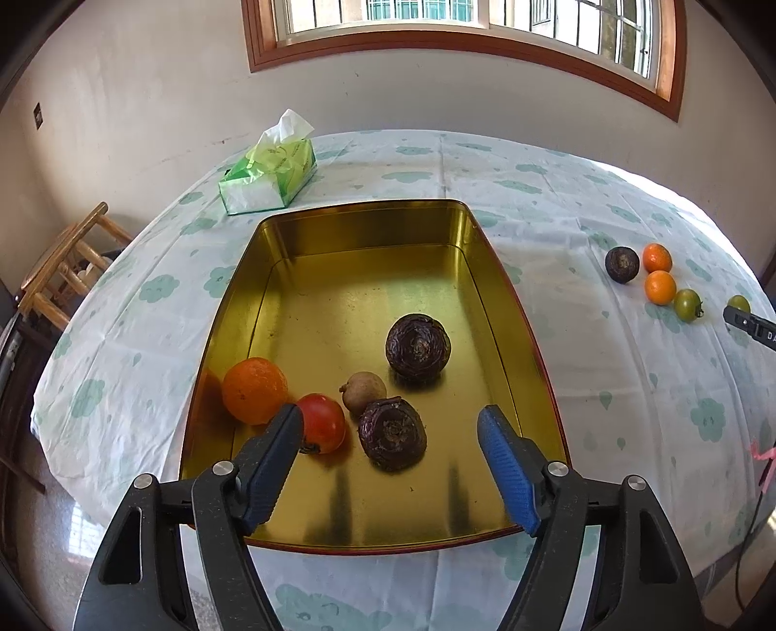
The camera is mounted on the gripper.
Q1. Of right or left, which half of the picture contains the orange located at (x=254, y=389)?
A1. Left.

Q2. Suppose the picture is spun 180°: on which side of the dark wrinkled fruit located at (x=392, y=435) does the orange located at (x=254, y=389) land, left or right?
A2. Right.

